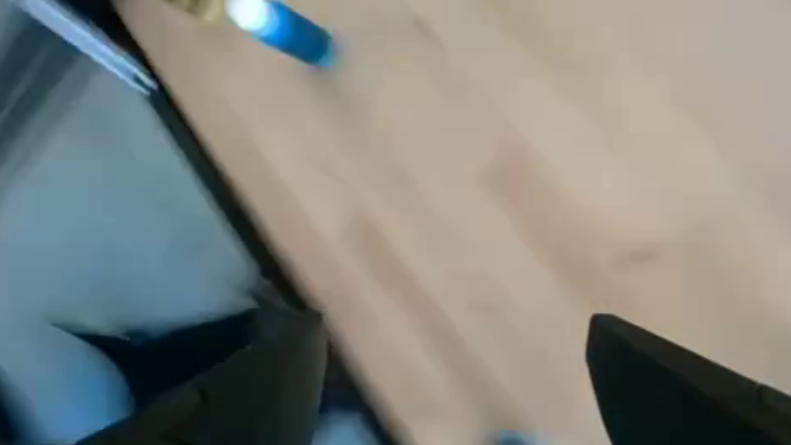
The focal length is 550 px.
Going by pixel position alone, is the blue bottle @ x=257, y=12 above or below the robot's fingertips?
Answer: above
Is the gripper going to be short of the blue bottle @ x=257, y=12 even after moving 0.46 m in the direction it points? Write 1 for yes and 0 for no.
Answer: 0
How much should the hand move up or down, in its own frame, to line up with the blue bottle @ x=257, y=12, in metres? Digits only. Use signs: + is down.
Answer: -0.074
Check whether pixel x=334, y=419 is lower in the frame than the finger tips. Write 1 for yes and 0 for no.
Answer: 1
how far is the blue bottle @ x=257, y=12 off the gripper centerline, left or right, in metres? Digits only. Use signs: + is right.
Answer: -0.122
